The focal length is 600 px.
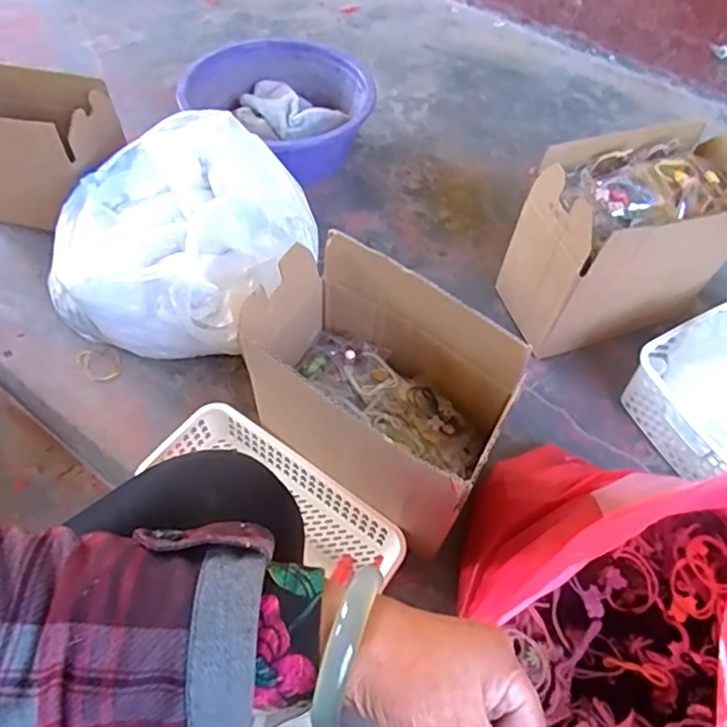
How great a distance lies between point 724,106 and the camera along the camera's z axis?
3.650 feet

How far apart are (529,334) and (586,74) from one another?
77.6 centimetres

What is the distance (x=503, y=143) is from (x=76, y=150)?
663 millimetres

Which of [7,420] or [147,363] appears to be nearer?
[147,363]

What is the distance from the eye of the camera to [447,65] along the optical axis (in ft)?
3.809

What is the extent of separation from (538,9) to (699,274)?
796mm

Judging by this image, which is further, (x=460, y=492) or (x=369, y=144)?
(x=369, y=144)

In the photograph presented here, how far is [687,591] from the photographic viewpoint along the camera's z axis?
1.684 feet

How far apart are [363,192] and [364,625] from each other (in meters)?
0.754

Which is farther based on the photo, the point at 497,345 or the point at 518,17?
the point at 518,17

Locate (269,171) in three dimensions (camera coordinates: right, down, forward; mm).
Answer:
(-116, -236, 728)

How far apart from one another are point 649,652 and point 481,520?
18.0 cm

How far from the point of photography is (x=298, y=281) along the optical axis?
573 millimetres

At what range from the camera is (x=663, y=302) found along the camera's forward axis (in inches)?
29.72

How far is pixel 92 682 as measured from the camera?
260 mm

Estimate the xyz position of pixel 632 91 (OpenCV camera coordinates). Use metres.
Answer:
(0.523, -0.529, 1.150)

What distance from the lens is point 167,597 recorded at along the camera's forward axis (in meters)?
0.272

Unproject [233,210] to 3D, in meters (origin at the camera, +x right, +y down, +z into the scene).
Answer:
(-0.153, -0.180, 0.696)

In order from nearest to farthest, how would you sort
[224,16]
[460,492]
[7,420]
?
[460,492], [7,420], [224,16]

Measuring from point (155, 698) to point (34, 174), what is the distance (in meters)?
0.724

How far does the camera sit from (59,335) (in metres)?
0.755

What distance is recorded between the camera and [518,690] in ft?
0.897

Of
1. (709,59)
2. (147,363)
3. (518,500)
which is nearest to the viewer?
(518,500)
